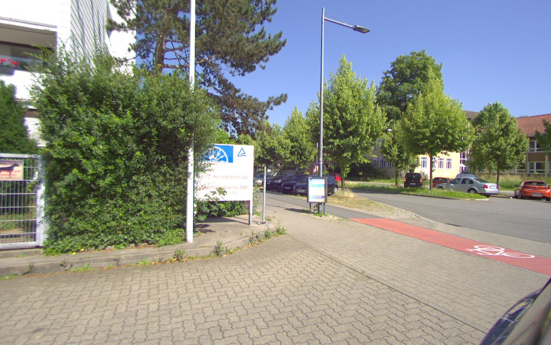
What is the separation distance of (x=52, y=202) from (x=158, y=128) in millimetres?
1985

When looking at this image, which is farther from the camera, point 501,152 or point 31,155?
point 501,152

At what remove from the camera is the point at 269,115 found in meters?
15.3

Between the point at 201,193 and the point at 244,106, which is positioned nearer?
the point at 201,193

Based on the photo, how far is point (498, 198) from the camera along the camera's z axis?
20733 mm

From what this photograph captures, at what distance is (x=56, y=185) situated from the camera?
4.08 meters

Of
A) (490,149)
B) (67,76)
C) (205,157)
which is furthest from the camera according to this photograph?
(490,149)

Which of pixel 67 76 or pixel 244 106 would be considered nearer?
pixel 67 76

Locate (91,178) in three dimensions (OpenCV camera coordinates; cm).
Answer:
(-291, 10, 468)

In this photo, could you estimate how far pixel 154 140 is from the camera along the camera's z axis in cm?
504

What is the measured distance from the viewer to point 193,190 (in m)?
5.58

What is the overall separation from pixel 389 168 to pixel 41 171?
56873 millimetres

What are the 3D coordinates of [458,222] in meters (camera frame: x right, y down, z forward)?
(6.51, 1.72, 10.82)

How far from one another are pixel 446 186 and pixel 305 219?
62.0 feet

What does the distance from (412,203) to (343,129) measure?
564cm

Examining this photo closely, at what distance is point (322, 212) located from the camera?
1091cm

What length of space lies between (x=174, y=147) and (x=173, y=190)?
2.57 feet

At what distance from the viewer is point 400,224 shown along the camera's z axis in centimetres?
946

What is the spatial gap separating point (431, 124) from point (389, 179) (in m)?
31.5

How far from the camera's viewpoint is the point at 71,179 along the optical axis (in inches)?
169

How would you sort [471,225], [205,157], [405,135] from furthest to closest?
[405,135], [471,225], [205,157]

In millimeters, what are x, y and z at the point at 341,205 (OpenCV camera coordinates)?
(3212, 1558, 14670)

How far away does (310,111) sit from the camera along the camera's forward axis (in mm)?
17935
